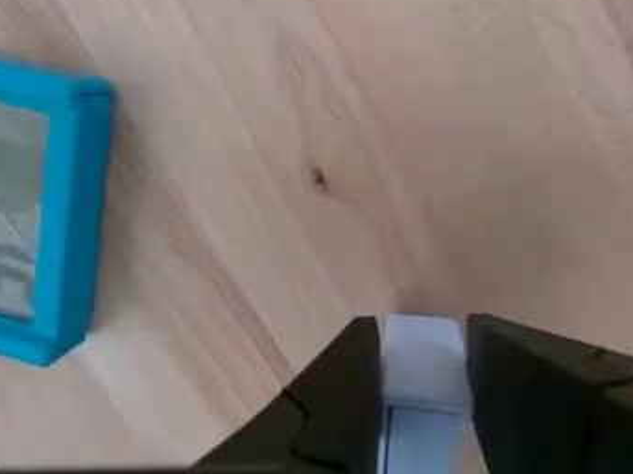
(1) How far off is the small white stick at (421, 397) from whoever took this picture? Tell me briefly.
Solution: 91 mm from the camera.
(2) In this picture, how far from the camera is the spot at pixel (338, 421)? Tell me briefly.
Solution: I'd say 65 mm.
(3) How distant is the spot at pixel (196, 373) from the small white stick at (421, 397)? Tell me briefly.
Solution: Around 73 mm.
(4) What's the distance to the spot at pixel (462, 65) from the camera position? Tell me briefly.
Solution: Its depth is about 117 mm.
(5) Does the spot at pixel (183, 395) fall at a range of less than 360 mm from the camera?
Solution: yep
